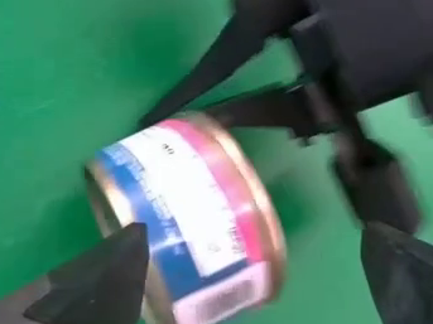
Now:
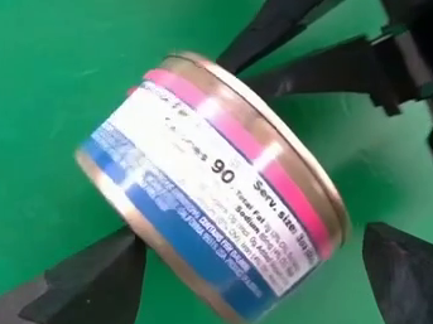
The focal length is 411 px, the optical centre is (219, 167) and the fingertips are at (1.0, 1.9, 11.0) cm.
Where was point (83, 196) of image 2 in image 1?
[40, 221]
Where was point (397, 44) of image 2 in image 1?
[306, 92]
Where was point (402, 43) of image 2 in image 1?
[309, 91]
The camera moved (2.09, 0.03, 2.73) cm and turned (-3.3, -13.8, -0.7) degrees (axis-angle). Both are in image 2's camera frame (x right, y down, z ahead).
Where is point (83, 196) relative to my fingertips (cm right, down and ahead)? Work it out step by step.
In image 1: (40, 221)
Lens distortion: small
Without the rotation = (40, 221) rotated by (3.3, 13.8, 0.7) degrees = (149, 193)
Parallax in x = 149 − 83 = 66 px
Pixels from centre = 149 − 219 = -70 px
Depth = (focal length × move right − pixels from centre × move ahead) ÷ parallax = (411 × 2.09 − (-70) × 2.73) ÷ 66 = (858.99 − (-191.1)) ÷ 66 = 1050.09 ÷ 66 = 15.9 cm
Right of the camera = (x − centre x) × depth ÷ focal length = (83 − 219) × 15.9 ÷ 411 = -5.3 cm
Down from the camera = (y − centre y) × depth ÷ focal length = (196 − 167) × 15.9 ÷ 411 = 1.1 cm
From the fingertips = (right, down, depth) − fingertips = (-5.3, 1.1, 15.9) − (1.0, 1.9, 11.0) = (-6.3, -0.8, 4.9) cm
Would the fingertips close on that exact spot? no
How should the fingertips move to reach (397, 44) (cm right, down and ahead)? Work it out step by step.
In image 1: (306, 92)
Lens distortion: small
Without the rotation = (306, 92) rotated by (3.3, 13.8, 0.7) degrees = (420, 61)
Parallax in x = 420 − 397 = 23 px
Pixels from centre = 420 − 219 = 201 px
Depth = (focal length × move right − pixels from centre × move ahead) ÷ parallax = (411 × 2.09 − 201 × 2.73) ÷ 23 = (858.99 − 548.73) ÷ 23 = 310.26 ÷ 23 = 13.5 cm
Right of the camera = (x − centre x) × depth ÷ focal length = (397 − 219) × 13.5 ÷ 411 = 5.8 cm
Down from the camera = (y − centre y) × depth ÷ focal length = (44 − 167) × 13.5 ÷ 411 = -4.0 cm
From the fingertips = (right, down, depth) − fingertips = (5.8, -4.0, 13.5) − (1.0, 1.9, 11.0) = (4.8, -5.9, 2.5) cm
Would the fingertips close on that exact spot? no
